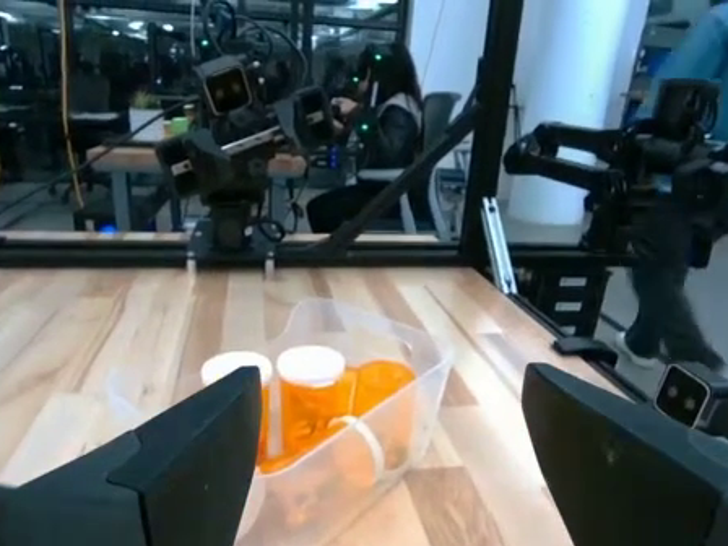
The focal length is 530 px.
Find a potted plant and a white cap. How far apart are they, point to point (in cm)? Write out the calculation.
Potted plant: pixel (142, 104), depth: about 238.0 cm
White cap: pixel (311, 364), depth: about 36.1 cm
Gap across the image: about 130.5 cm
Depth gap = 238.0 - 36.1 = 201.9 cm
Distance = sqrt(gap across the image^2 + depth gap^2) = sqrt(130.5^2 + 201.9^2) = 240.4 cm
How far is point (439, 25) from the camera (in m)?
3.418
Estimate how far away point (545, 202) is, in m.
3.568
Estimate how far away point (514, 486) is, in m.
0.367
